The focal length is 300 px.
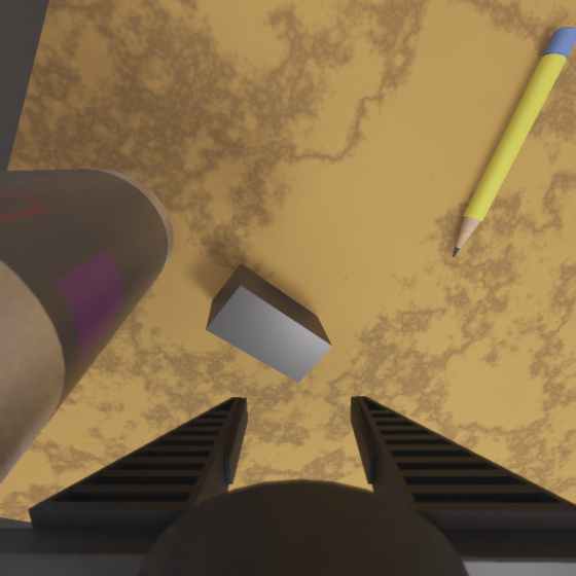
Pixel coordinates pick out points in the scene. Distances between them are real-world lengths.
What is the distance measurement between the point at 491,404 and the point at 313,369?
0.174m

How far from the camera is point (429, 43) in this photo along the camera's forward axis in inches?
6.30

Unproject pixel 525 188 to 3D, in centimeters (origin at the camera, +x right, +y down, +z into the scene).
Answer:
(15.6, -6.5, 19.8)

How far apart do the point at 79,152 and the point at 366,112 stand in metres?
0.155

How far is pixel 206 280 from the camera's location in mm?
192

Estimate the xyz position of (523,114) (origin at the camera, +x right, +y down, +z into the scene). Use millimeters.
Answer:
(133, -98, 171)

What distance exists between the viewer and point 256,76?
155mm

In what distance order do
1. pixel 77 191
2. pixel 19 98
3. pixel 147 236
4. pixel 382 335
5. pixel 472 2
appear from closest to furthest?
pixel 77 191 → pixel 147 236 → pixel 472 2 → pixel 382 335 → pixel 19 98

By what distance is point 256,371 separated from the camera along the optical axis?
22.3 cm

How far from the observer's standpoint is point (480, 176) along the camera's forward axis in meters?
0.191

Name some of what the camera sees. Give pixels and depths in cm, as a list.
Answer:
- marker [517,130]: 17.3 cm
- block [267,324]: 16.6 cm

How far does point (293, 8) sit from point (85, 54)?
0.101 metres

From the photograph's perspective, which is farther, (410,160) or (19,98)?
(19,98)

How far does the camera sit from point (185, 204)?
17.3 cm

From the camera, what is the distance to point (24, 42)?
1.968 feet

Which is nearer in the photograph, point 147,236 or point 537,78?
point 147,236

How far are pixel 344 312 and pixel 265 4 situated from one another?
17.5 centimetres

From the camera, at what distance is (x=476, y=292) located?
224 millimetres
